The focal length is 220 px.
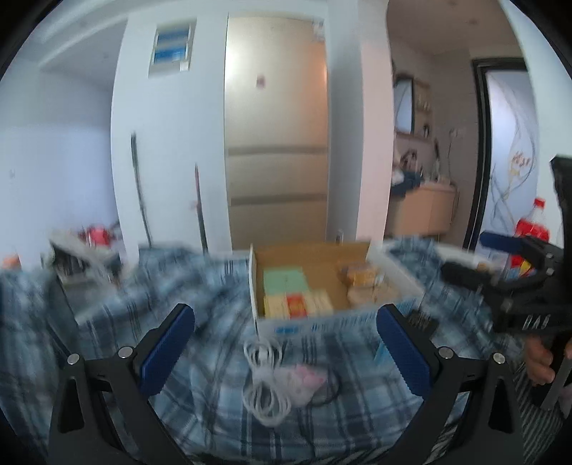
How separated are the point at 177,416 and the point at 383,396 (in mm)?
202

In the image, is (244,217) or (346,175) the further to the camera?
(346,175)

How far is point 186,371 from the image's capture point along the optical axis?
0.629ft

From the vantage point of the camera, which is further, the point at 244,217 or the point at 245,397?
the point at 244,217

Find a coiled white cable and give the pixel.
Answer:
[264,390]

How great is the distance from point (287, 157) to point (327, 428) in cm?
105.5

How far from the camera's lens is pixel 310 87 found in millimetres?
904

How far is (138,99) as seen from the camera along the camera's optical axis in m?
1.073

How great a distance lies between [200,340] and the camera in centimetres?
23.8

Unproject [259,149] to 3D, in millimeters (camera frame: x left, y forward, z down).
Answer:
(126, 980, -437)

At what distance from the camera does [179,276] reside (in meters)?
0.331

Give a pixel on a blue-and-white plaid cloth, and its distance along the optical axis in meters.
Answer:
(200, 286), 0.335 meters

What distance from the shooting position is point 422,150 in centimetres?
168.7

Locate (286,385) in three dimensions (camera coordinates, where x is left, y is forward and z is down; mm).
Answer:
(0, 169, 131)

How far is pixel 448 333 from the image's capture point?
9.10 inches

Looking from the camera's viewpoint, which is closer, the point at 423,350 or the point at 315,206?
the point at 423,350

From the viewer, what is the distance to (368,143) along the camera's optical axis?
3.785 ft

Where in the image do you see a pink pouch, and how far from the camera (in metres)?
[307,379], 0.172 metres

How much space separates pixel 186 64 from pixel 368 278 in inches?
68.26

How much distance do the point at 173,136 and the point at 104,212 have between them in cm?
225.0

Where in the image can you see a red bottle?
(529,229)
